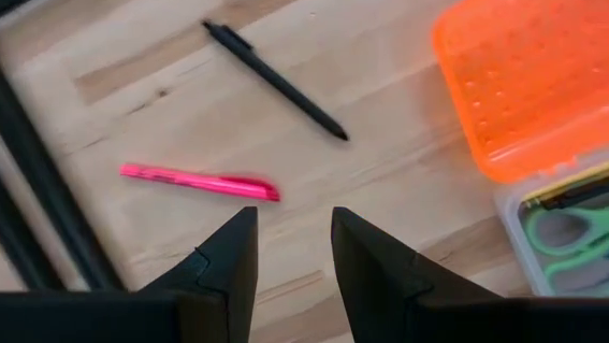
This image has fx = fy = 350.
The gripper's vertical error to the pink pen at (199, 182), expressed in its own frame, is 0.056 metres down.
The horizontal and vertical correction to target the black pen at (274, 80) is 0.006 metres to the left and 0.025 metres up.
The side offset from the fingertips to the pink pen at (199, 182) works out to 0.068 metres to the left.
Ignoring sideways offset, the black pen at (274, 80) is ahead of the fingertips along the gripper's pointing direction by 0.182 metres.
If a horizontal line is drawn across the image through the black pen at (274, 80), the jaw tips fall below it.
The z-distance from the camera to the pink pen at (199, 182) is 0.289 metres.
